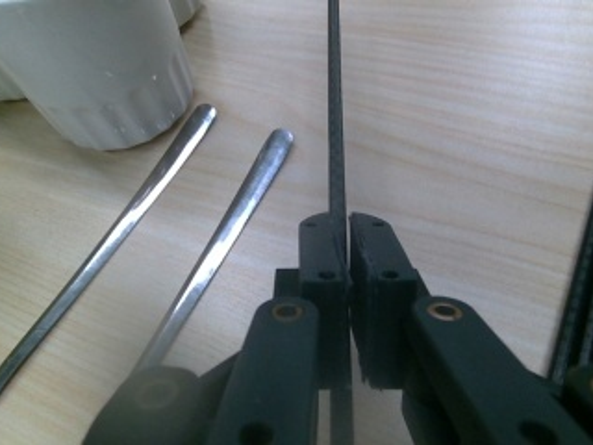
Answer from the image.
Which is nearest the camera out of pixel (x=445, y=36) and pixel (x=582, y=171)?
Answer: pixel (x=582, y=171)
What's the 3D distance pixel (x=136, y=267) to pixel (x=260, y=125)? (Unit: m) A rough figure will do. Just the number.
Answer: 0.08
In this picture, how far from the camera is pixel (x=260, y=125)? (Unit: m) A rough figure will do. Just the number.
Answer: 0.17
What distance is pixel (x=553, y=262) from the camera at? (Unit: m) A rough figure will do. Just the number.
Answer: 0.13
